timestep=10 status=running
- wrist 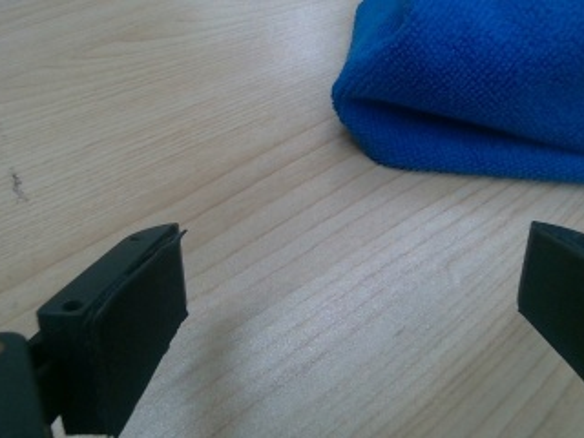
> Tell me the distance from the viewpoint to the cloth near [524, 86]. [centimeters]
12.3 cm
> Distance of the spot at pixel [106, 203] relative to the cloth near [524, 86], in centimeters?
14.8 cm
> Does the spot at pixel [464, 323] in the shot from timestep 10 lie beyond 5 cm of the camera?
yes
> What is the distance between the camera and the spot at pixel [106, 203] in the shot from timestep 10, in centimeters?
14.5 cm
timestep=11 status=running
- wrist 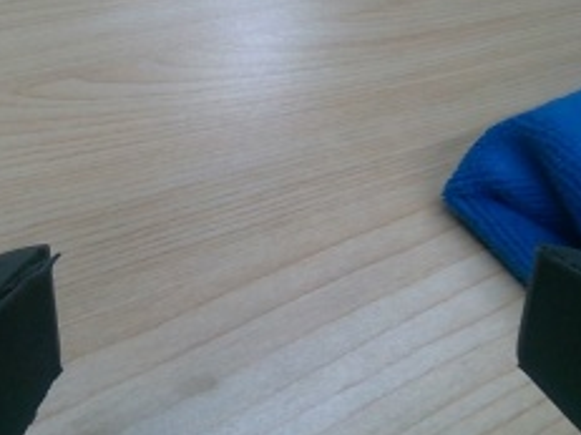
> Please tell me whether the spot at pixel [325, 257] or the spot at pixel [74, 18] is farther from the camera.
the spot at pixel [74, 18]
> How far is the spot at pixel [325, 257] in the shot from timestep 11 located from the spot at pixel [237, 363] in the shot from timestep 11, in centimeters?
4.4 cm
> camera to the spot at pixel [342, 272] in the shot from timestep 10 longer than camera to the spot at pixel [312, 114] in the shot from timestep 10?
no
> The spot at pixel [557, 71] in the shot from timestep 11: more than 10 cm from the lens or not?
yes
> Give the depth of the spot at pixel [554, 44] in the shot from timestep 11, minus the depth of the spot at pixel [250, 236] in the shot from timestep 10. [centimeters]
13.3 cm
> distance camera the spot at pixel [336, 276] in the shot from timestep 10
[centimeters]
12.7 cm
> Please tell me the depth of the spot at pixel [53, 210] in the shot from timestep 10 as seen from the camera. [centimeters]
14.4 cm
